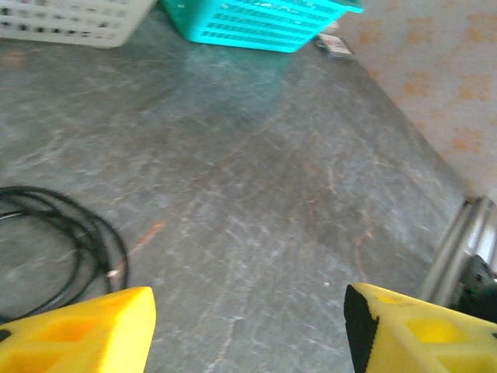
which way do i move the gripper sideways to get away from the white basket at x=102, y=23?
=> right
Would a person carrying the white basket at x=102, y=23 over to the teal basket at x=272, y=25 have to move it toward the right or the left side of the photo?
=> right
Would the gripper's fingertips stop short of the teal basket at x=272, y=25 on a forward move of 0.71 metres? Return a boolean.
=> false
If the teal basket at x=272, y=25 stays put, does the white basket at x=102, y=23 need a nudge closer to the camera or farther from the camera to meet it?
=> farther
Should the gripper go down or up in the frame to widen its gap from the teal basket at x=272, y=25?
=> down
